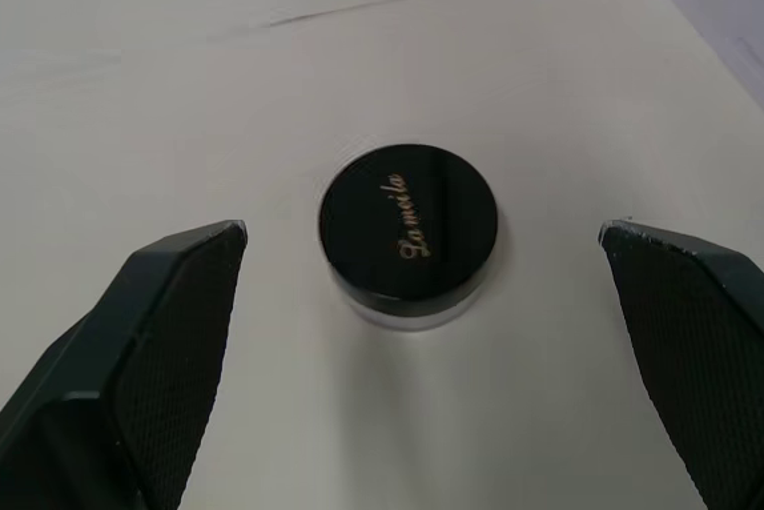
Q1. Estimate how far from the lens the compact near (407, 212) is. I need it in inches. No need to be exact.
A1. 6 inches

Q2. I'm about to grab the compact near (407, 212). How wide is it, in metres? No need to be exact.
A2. 0.05 metres

